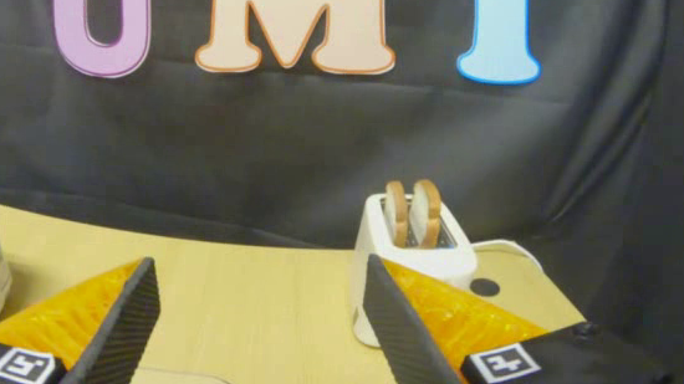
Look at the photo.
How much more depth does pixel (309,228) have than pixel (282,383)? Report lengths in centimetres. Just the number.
39.6

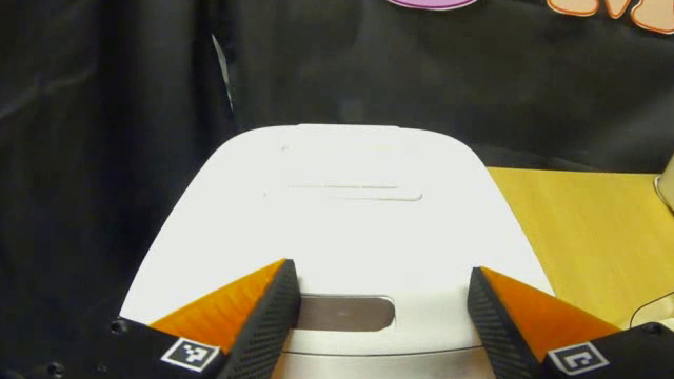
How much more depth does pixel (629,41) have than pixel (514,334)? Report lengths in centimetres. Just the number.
29.6

